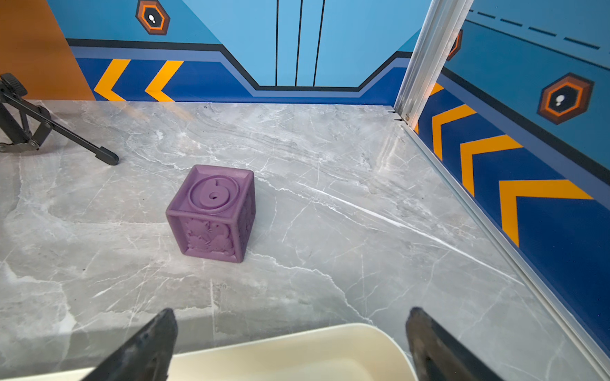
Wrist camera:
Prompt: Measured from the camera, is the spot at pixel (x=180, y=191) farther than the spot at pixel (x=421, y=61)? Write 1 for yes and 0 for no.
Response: 0

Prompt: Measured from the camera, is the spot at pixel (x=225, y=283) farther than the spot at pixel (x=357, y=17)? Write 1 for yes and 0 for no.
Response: 0

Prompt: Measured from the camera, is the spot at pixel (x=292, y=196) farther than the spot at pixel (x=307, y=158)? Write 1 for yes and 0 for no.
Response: 0

